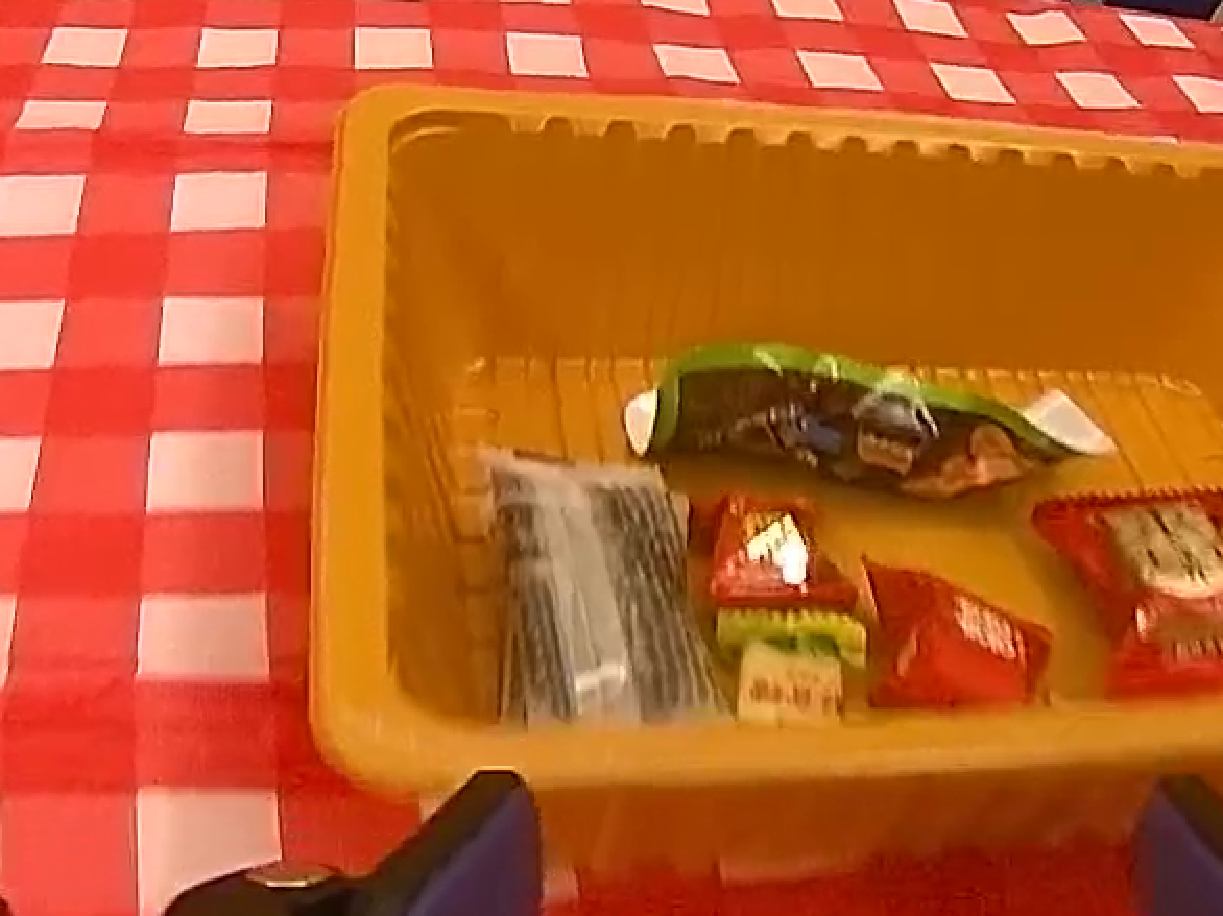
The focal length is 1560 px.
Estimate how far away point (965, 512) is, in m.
0.396
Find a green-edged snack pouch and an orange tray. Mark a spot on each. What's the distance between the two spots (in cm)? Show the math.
Green-edged snack pouch: pixel (881, 428), depth ≈ 37.9 cm
Orange tray: pixel (522, 249), depth ≈ 39.7 cm
Offset across the image ≈ 10.3 cm
Depth offset = 39.7 − 37.9 = 1.8 cm
Straight-line distance = √(offset across the image² + depth offset²) = √(10.3² + 1.8²) = 10.5 cm
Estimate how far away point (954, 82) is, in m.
0.604
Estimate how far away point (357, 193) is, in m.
0.339
